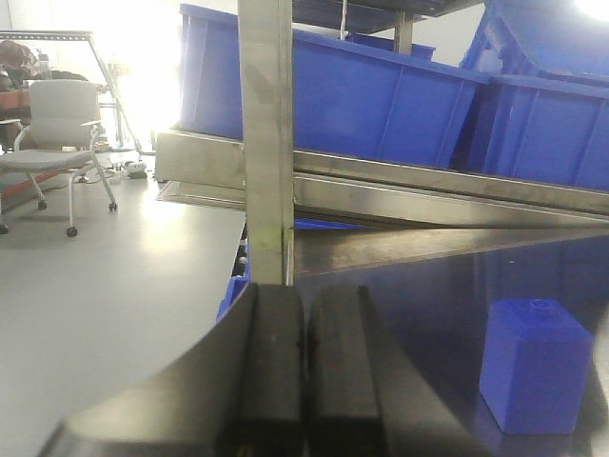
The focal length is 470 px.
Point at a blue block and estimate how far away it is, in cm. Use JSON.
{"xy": [534, 367], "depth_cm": 27.6}
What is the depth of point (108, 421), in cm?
6.1
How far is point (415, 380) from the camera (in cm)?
7.9
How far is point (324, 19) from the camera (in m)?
1.197
